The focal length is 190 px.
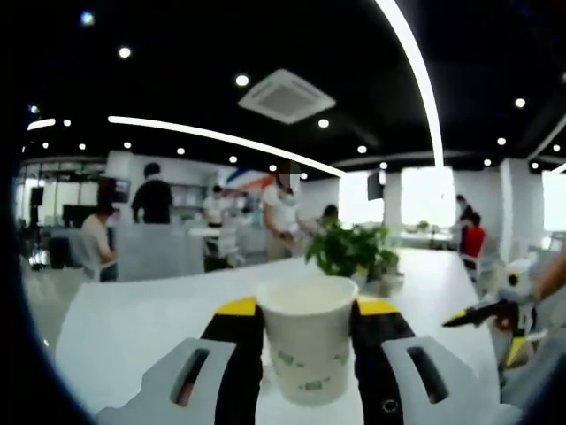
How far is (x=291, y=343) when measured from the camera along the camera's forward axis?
8.3cm

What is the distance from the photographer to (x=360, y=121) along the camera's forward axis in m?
3.133

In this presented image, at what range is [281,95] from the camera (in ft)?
6.304

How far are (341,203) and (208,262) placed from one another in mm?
4812

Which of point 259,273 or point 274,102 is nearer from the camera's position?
point 259,273

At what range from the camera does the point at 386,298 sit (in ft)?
2.111

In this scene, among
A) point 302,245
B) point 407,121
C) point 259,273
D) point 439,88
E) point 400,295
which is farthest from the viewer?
point 407,121

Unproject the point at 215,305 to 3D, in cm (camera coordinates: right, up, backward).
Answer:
(-30.1, -30.3, -55.0)

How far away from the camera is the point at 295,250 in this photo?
141.1cm

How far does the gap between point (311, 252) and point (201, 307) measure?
458mm

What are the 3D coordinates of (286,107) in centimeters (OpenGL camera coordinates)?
(-22.0, 146.1, -219.8)

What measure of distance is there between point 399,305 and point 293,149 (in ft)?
15.631

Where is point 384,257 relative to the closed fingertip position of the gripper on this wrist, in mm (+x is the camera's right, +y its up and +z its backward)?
(321, -103, -555)

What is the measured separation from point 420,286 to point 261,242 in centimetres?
239.8

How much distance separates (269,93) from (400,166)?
4.695 metres

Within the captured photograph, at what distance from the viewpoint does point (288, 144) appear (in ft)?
14.859

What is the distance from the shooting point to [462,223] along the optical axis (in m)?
2.452

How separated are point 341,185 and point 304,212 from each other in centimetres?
175.9

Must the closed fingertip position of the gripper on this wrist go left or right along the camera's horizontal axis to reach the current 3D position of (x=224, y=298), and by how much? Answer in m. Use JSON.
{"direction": "left", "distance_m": 0.290}

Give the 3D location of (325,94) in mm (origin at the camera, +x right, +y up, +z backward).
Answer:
(264, 1461, -1884)

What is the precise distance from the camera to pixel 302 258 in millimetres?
1353

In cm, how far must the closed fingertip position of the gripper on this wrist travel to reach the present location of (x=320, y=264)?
64.5

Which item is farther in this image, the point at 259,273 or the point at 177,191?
the point at 177,191

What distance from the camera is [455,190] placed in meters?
3.988

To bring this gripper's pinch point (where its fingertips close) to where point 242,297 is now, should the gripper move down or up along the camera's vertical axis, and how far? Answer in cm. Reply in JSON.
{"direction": "down", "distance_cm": 25.4}

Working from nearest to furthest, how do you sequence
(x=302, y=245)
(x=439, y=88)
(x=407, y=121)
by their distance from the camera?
1. (x=302, y=245)
2. (x=439, y=88)
3. (x=407, y=121)

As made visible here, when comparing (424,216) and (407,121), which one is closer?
(407,121)
